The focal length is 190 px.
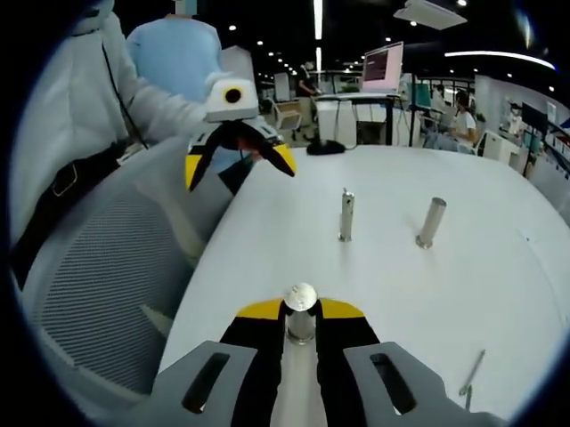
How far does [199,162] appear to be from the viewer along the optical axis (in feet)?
0.61

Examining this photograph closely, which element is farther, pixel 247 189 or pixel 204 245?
pixel 247 189

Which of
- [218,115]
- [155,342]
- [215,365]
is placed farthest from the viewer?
[218,115]

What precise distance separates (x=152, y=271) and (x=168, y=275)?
0.079ft

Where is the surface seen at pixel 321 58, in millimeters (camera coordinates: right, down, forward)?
(768, -4436, 3840)

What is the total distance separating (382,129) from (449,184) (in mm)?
2135

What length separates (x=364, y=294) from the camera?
6.52 inches

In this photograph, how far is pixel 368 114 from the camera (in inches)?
63.70

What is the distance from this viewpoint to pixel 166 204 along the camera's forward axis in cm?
23.1

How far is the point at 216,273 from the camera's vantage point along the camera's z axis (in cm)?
20.6

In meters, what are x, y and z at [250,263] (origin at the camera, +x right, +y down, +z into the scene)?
(-0.052, 0.056, 0.215)

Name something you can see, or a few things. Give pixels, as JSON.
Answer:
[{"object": "loose cotter pin", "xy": [474, 370]}]

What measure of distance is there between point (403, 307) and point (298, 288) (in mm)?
119

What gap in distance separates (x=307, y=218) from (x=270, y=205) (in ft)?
0.24

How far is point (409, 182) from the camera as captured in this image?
0.33m

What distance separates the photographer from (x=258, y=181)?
39.3 centimetres

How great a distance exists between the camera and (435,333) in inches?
4.41

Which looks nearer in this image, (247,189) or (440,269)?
(440,269)
